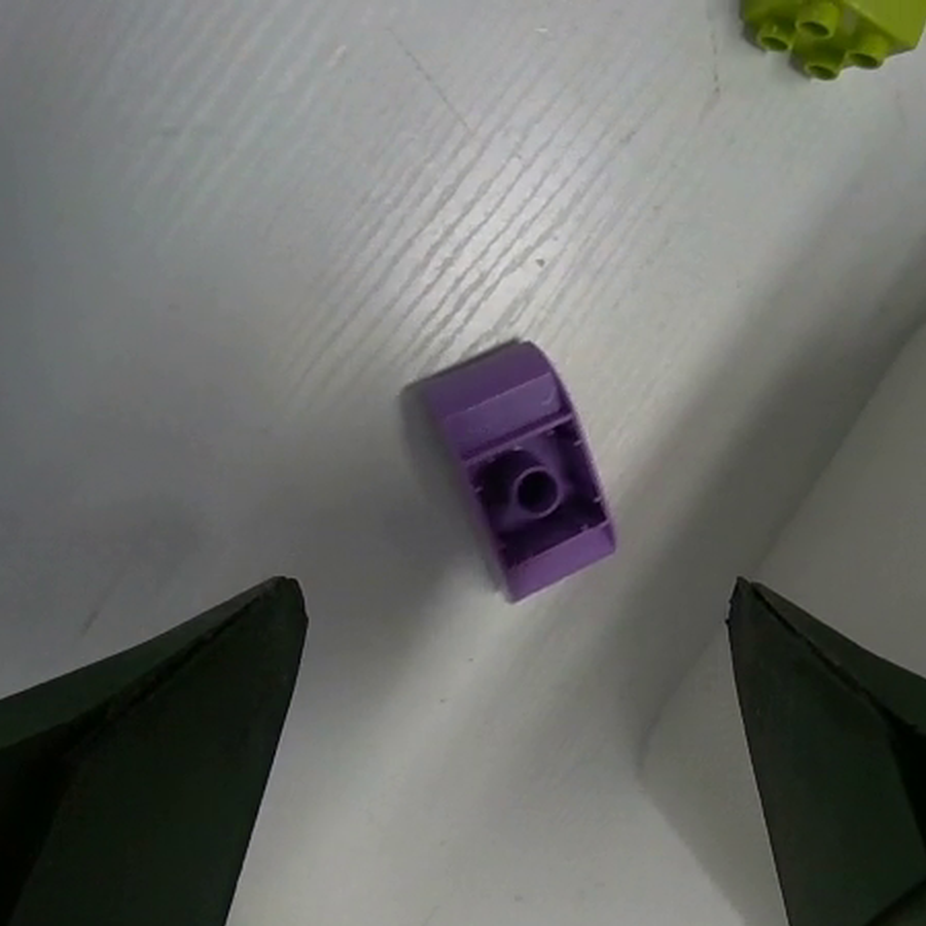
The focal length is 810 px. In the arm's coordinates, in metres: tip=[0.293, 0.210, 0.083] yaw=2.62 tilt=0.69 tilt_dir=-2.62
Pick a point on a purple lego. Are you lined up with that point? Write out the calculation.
Purple lego: pixel (521, 468)
Going straight down, the gripper lands at: (424, 497)
Offset right in the picture ≈ 0.019 m
Offset up in the picture ≈ 0.011 m
Picture right, in the arm's axes = (cos(yaw), sin(yaw)) = (cos(2.62), sin(2.62)) = (-0.867, 0.498)
Picture up, in the arm's axes = (-sin(yaw), cos(yaw)) = (-0.498, -0.867)
Move = offset right × picture right + offset up × picture up = 0.019 × (-0.867, 0.498) + 0.011 × (-0.498, -0.867) = (-0.022, 0.000) m
Target = tip + move = (0.293, 0.210) + (-0.022, 0.000) = (0.271, 0.210) m
Length of the move = √((-0.022)² + 0.000²) = 0.022 m
Lined up (within 0.02 m)? 0.022 ≥ 0.02, so no
